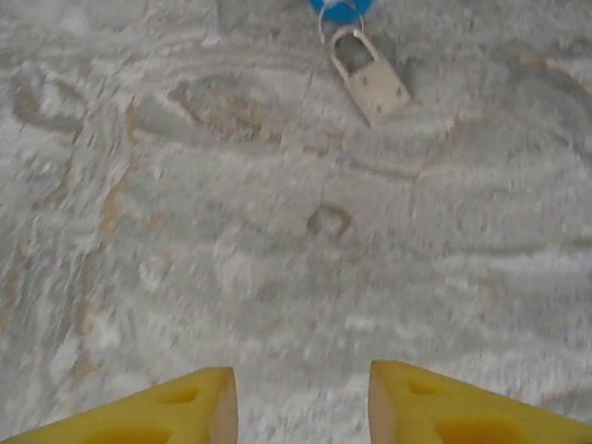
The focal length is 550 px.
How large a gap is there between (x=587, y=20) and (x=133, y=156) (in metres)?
0.161

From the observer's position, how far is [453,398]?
7.8cm

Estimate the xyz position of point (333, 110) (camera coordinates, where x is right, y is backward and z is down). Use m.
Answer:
(0.013, -0.182, -0.038)

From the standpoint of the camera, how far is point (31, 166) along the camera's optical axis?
18.7 centimetres

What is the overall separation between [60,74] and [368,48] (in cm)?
10.6

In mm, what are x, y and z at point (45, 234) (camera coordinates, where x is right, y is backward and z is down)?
(-87, -189, 4)

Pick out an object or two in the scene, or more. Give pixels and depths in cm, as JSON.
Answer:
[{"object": "small metal padlock", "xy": [368, 84], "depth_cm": 17.4}]

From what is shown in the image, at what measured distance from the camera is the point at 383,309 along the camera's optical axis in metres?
0.187

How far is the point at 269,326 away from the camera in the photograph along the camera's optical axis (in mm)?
189

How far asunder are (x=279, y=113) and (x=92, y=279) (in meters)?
0.086

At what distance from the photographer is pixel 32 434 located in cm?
7.1

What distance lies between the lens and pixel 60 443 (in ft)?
0.224

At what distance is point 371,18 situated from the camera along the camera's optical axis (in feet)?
0.589

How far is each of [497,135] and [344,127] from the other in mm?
52

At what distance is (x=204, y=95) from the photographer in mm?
183
